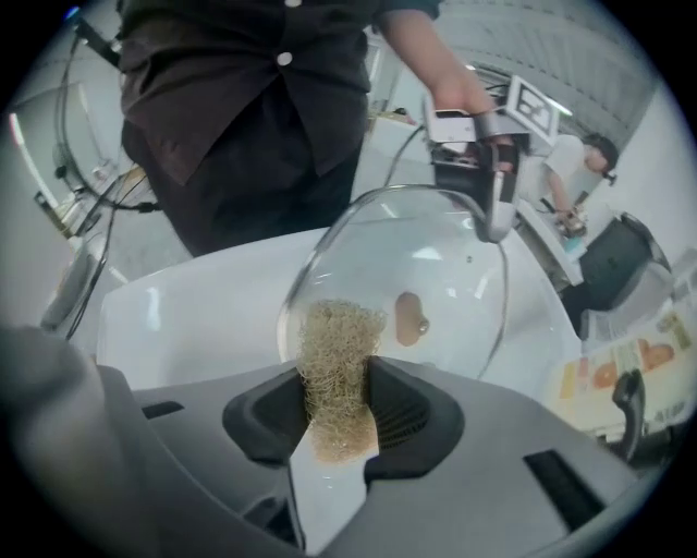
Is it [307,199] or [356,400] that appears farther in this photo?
[307,199]

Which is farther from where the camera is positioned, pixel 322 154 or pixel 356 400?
pixel 322 154

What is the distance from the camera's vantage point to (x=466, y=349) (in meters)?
0.241

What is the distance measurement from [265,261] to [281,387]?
0.343ft

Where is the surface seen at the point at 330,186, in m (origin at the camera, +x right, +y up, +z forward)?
(-0.025, 0.146, 0.253)

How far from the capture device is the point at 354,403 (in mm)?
91

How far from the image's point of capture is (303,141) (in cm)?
16.8

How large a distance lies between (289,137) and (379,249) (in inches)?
6.90

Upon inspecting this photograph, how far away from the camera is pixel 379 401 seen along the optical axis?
8.4cm

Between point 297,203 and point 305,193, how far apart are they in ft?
0.063

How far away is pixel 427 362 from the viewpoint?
0.232 meters

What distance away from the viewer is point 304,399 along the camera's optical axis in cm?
8.7

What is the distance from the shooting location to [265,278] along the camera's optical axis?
0.453ft

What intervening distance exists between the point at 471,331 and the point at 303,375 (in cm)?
31.8

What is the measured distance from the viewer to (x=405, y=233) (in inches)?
7.93

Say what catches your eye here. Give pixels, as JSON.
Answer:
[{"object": "lid", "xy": [445, 267]}, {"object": "tan mesh scrubber", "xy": [337, 365]}]

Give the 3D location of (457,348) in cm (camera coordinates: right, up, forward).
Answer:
(19.8, -12.9, 24.2)

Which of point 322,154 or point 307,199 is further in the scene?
point 307,199
